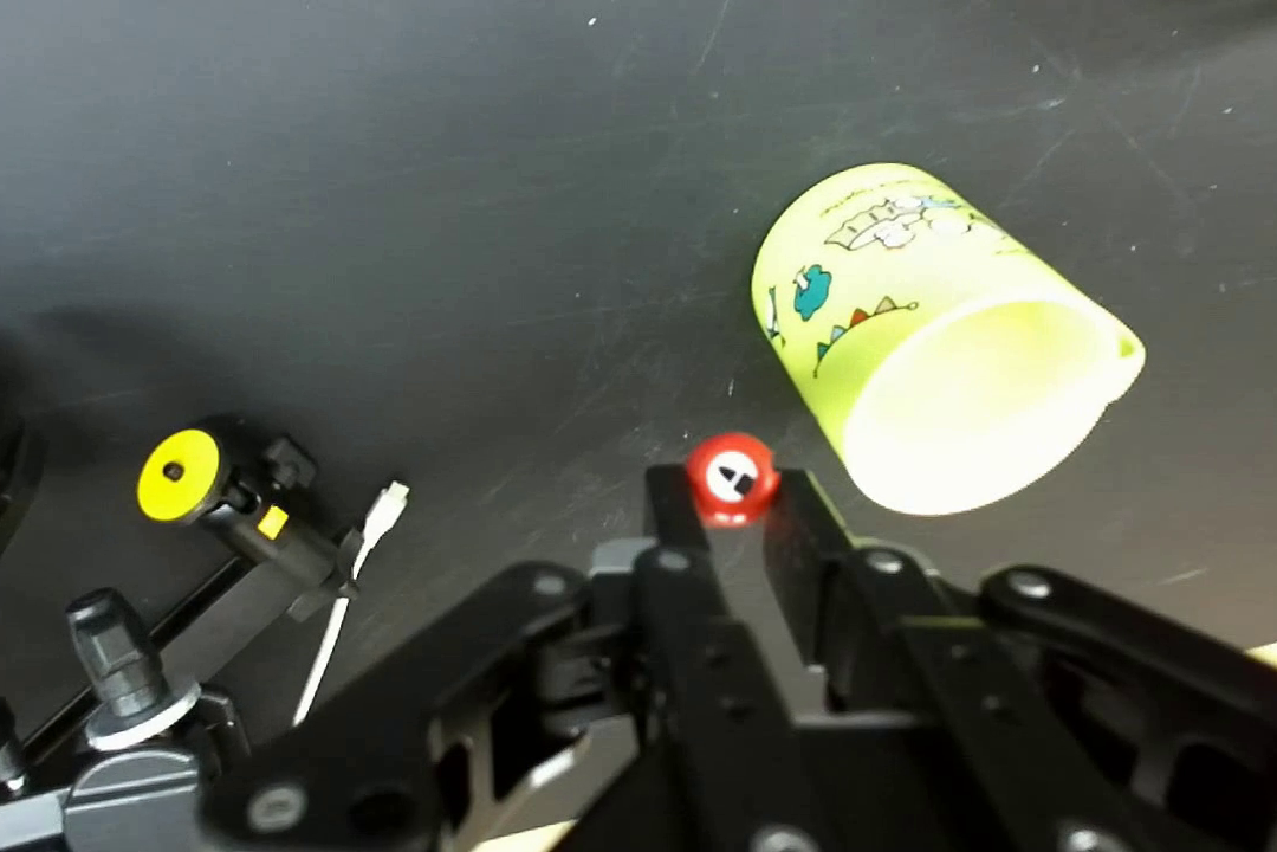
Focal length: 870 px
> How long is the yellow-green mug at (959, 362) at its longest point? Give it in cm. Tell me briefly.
Looks like 12.6 centimeters.
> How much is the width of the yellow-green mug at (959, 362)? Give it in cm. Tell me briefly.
8.5 centimeters or so.
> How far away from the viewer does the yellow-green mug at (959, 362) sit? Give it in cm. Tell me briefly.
The yellow-green mug at (959, 362) sits about 32.4 centimeters away.
